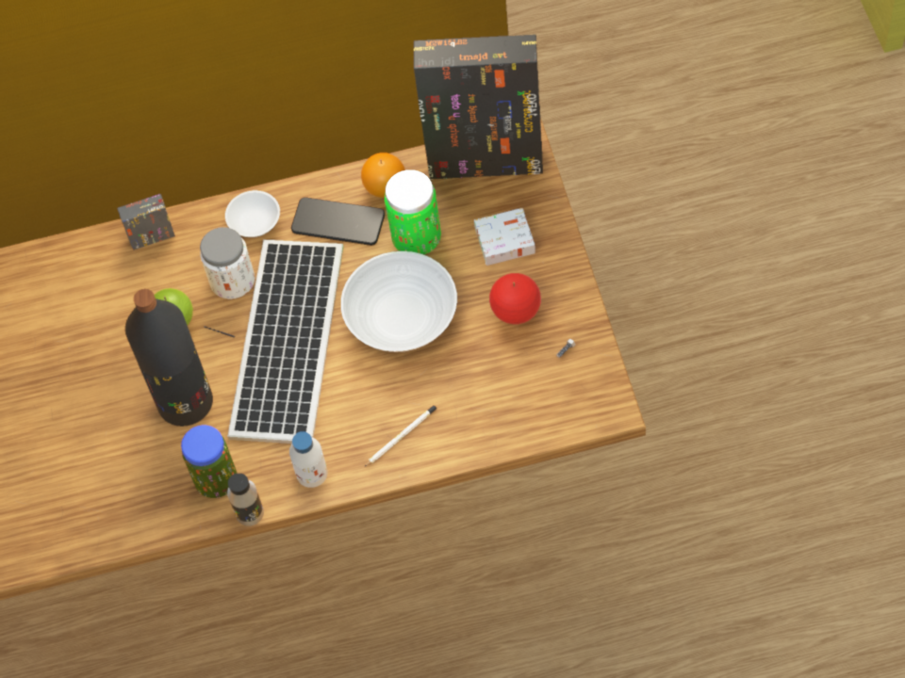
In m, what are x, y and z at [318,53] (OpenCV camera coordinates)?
(-0.234, -0.497, 3.415)

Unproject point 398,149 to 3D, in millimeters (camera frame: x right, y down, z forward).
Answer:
(-102, -359, 3708)

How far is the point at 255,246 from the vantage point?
318.4cm

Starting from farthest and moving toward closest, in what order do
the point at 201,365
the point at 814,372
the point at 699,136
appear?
the point at 699,136
the point at 814,372
the point at 201,365

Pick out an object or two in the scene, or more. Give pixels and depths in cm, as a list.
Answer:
- pencil [401, 435]: 298.3 cm

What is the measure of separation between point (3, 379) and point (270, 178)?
788 mm

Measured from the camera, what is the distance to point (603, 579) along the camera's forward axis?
370.4 centimetres

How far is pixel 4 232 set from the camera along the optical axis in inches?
142.83

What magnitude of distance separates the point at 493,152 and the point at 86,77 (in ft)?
2.36

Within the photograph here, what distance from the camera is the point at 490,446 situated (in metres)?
2.97

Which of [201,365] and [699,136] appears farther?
[699,136]

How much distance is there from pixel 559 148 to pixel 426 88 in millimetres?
1226

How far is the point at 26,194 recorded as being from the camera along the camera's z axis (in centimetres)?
355.0

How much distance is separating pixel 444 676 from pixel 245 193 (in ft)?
3.33

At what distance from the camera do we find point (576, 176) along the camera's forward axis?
4168 mm

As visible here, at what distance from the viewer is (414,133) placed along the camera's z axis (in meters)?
3.68

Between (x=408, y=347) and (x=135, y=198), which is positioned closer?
(x=408, y=347)

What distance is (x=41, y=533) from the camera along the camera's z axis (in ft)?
9.69
